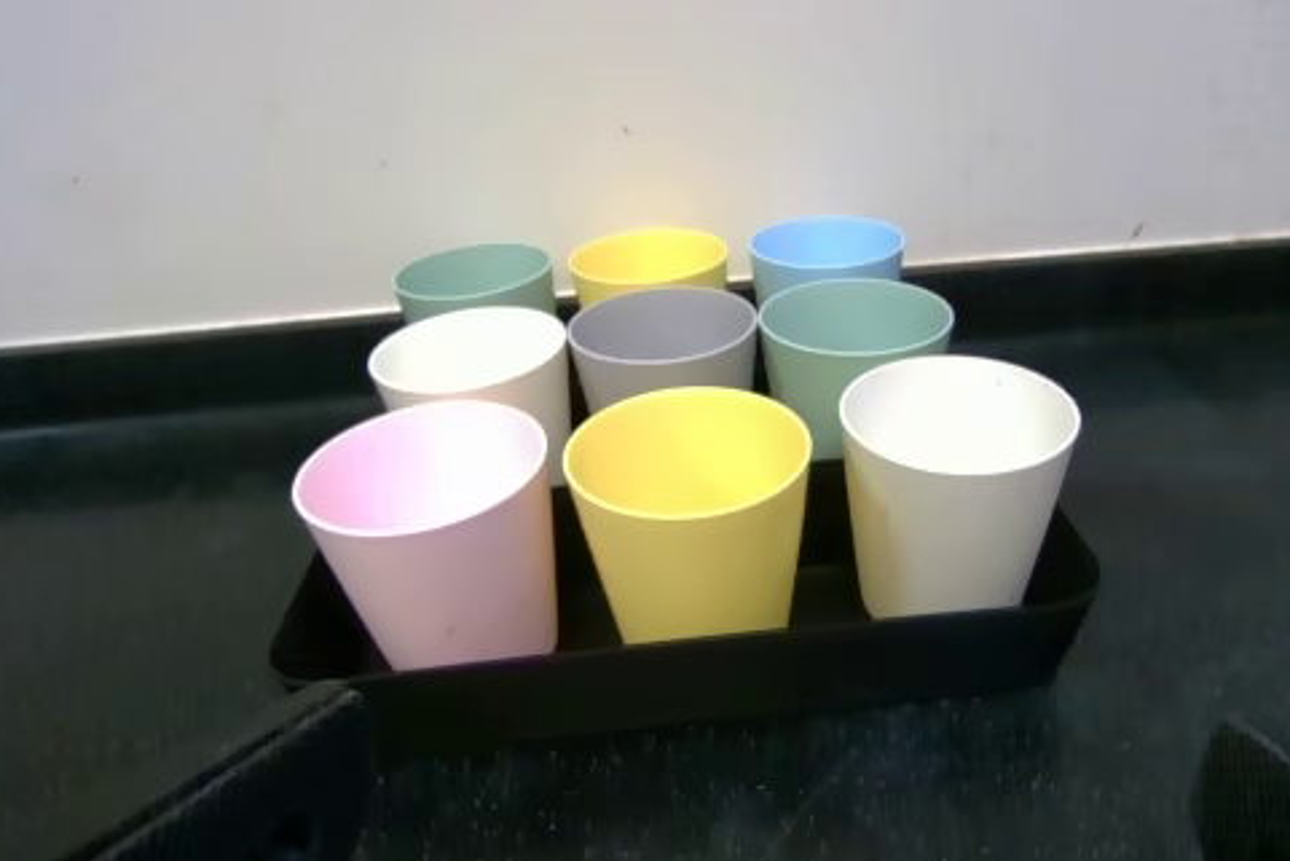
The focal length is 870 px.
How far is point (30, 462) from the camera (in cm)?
44.9
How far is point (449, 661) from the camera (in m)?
0.27
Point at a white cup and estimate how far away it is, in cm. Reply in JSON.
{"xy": [956, 419], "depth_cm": 29.5}
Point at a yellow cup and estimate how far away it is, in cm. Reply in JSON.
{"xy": [687, 457], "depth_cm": 29.6}
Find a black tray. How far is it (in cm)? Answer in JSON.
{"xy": [843, 658], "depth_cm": 27.0}
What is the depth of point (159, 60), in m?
0.40
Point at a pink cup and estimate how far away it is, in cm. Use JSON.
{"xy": [419, 492], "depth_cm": 29.0}
